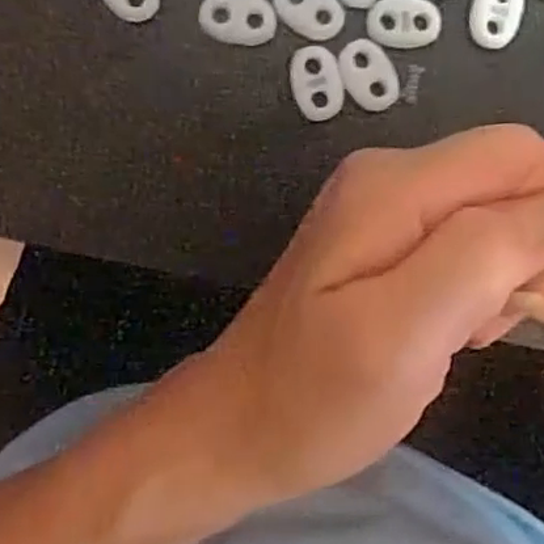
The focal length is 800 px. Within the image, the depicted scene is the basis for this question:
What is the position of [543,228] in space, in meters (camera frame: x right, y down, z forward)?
(0.062, -0.010, 0.178)

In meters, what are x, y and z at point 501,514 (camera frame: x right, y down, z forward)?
(0.116, 0.121, 0.403)

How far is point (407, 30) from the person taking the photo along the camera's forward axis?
239 mm

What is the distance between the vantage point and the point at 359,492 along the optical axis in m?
0.341

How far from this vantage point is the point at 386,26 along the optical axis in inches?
9.39

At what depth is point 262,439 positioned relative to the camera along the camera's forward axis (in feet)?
0.621

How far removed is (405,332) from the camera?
0.166 meters

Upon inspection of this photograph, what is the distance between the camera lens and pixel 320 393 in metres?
0.177

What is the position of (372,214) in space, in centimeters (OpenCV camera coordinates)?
(2.2, -1.3, 17.5)

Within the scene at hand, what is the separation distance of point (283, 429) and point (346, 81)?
11.1 cm

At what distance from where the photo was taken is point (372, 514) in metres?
0.333

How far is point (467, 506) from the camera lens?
0.377m

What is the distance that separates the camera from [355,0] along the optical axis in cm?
23.8

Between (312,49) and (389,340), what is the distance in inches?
4.31
